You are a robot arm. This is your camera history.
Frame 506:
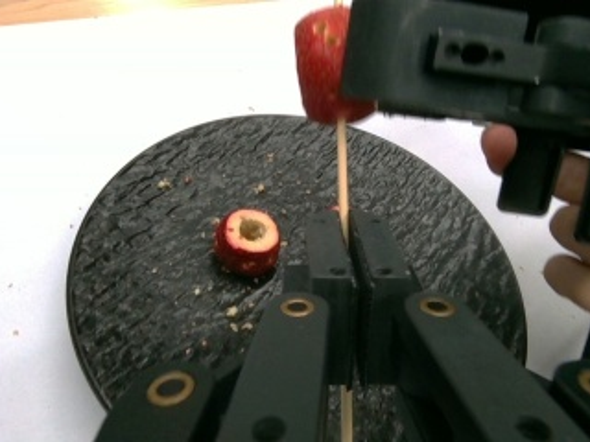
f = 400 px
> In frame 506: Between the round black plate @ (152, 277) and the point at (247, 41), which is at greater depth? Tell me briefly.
the point at (247, 41)
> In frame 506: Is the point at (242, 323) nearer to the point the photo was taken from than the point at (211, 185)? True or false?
true
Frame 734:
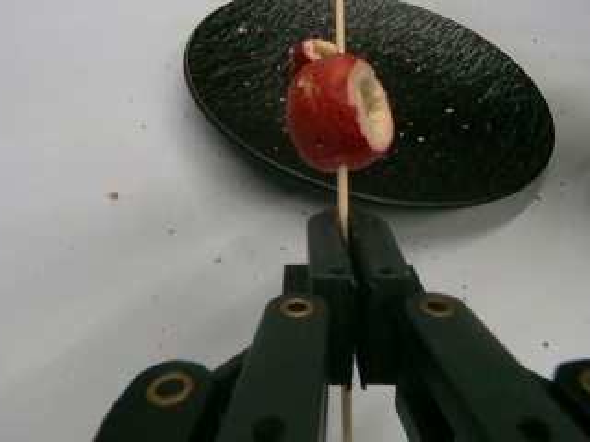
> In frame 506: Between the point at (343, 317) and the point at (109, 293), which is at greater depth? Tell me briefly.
Farther: the point at (109, 293)
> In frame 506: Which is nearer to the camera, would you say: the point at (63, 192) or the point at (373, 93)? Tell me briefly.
The point at (373, 93) is closer to the camera.
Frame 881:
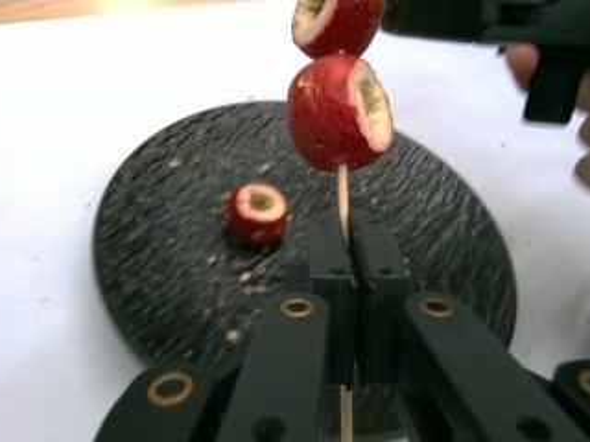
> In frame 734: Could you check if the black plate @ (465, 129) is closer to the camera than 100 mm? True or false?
false
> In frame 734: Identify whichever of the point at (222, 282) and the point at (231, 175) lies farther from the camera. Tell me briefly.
I'd go with the point at (231, 175).
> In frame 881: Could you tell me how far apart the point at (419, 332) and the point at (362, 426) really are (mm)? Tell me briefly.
99 mm
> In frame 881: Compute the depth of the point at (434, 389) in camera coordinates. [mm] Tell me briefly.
Close to 55 mm.
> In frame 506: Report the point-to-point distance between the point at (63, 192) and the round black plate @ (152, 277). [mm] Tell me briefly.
83 mm or so.
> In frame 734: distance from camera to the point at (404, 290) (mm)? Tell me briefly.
It's roughly 71 mm from the lens.
